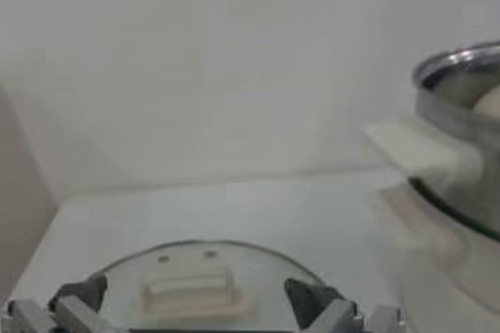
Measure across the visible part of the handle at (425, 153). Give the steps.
Real size ~ 8.0 cm
Edges: (372, 126), (475, 179)
Size in pixels = sqrt((475 - 372)**2 + (179 - 126)**2) = 116 px
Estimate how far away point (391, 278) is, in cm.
47.2
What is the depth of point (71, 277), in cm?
53.6
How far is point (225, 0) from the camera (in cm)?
60.7
